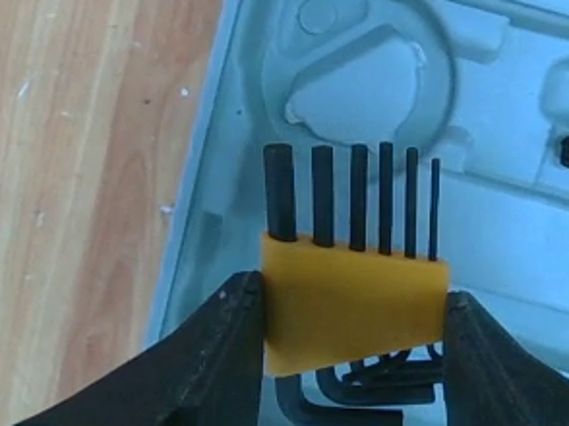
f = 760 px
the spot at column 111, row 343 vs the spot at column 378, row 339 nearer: spot at column 378, row 339
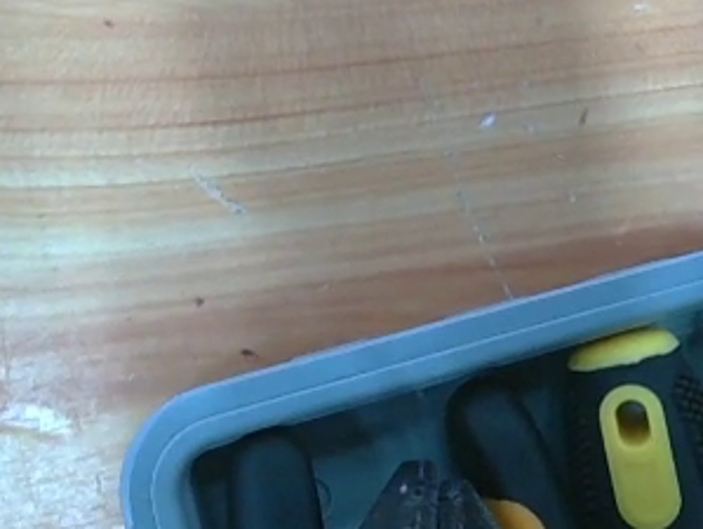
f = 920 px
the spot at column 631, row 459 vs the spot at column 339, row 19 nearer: spot at column 631, row 459
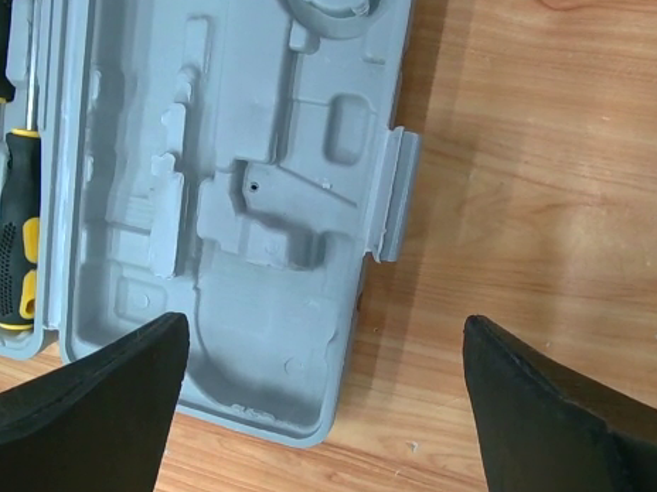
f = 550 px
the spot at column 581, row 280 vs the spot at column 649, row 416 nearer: spot at column 649, row 416
